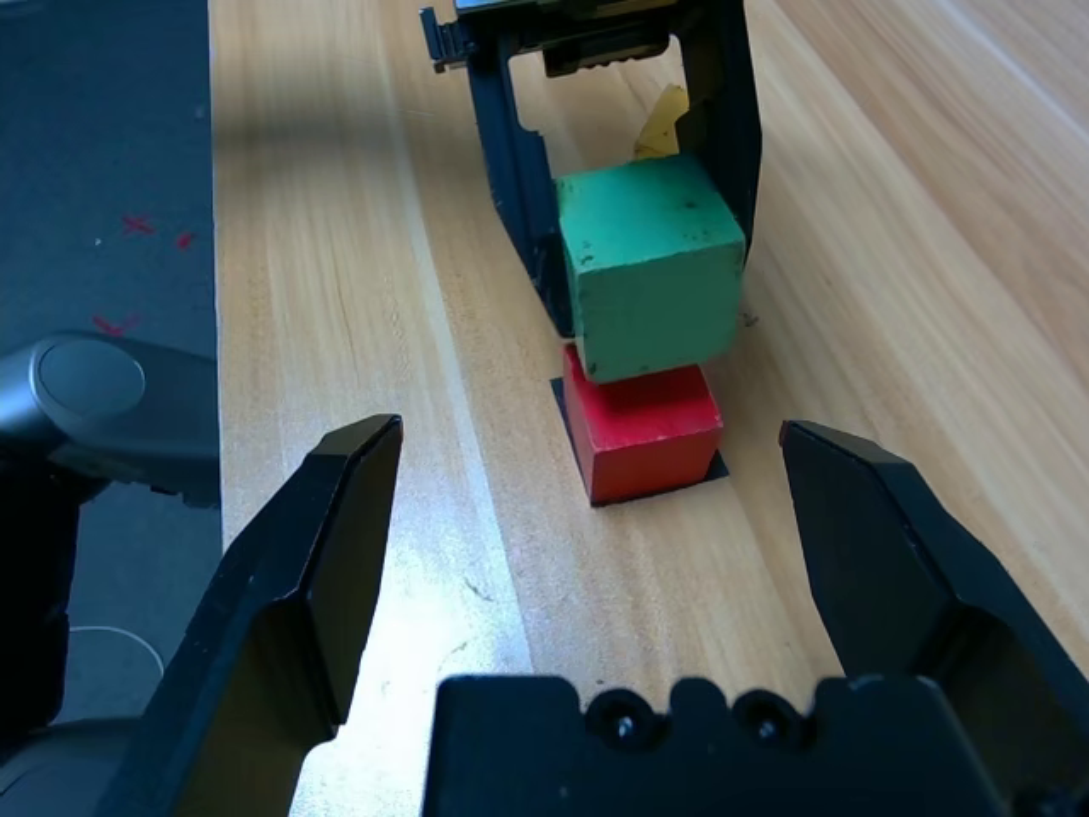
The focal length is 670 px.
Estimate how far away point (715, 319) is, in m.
0.17
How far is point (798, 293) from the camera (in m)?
0.27
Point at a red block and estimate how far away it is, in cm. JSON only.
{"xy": [644, 426], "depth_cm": 19.5}
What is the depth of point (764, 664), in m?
0.20
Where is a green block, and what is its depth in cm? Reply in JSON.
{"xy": [654, 262], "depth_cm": 15.4}
